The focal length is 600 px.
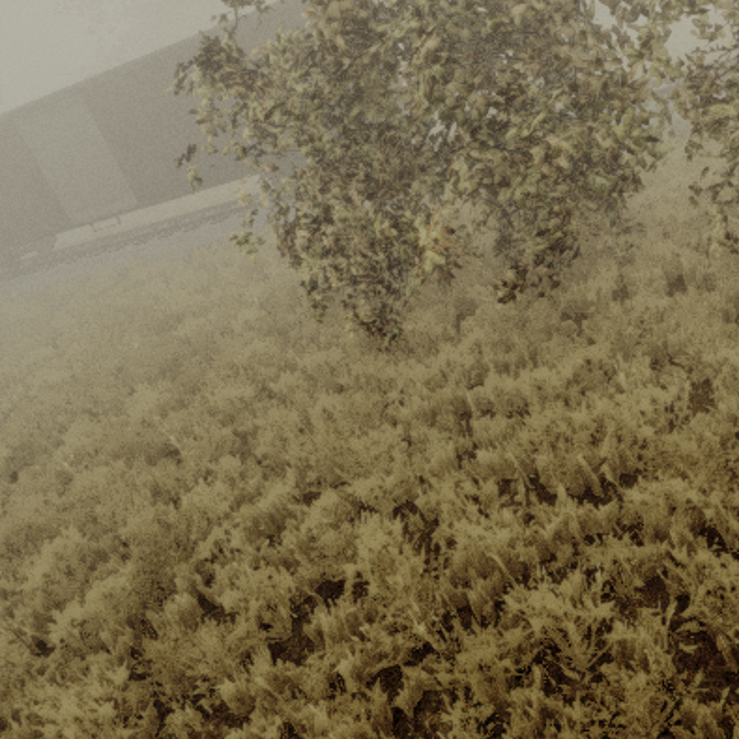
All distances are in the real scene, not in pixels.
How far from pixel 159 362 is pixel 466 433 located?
18.5ft

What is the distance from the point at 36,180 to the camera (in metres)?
19.1

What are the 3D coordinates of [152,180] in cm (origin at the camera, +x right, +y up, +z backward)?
(-623, 559, -1768)

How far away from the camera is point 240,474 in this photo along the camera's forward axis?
6.85m

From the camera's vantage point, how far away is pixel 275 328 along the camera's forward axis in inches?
391

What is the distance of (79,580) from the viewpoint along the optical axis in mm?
6098

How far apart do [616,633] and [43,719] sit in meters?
3.78

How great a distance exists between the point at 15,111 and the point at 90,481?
1546cm

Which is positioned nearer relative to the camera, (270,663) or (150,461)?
(270,663)

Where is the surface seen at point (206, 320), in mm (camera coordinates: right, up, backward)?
(-2994, 997, -11707)

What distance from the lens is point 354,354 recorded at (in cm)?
765

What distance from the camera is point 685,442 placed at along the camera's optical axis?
3871 millimetres

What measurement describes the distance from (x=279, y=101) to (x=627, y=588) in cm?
579

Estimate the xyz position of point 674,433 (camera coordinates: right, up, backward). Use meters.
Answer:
(2.48, -0.50, -4.70)

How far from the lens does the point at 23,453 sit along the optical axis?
30.3ft

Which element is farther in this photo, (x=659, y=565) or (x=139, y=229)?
(x=139, y=229)

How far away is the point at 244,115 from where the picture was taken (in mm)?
7103

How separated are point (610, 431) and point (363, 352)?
405cm

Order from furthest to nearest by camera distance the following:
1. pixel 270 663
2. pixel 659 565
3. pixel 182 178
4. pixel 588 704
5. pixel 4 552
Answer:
1. pixel 182 178
2. pixel 4 552
3. pixel 270 663
4. pixel 659 565
5. pixel 588 704

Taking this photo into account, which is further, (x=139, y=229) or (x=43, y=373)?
(x=139, y=229)

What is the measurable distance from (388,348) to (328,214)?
1752 mm

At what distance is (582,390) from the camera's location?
19.7 feet

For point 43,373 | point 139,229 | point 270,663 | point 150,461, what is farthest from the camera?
point 139,229
